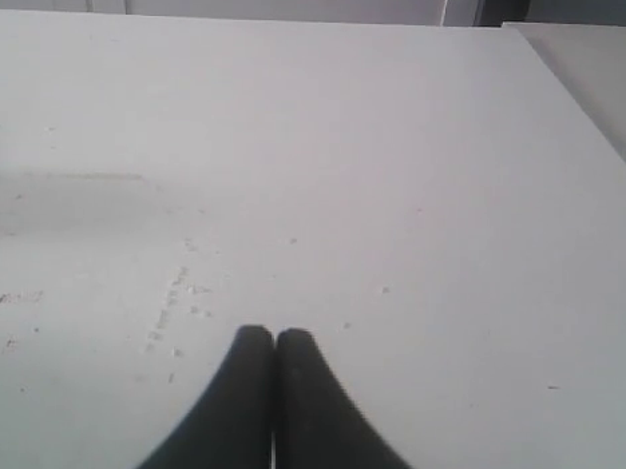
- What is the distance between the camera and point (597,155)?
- 50.5 centimetres
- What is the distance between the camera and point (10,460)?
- 27.7 centimetres
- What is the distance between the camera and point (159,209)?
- 42.0 centimetres
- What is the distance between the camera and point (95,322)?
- 34.0 centimetres
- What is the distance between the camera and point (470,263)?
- 39.8 centimetres
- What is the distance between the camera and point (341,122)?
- 53.1 centimetres
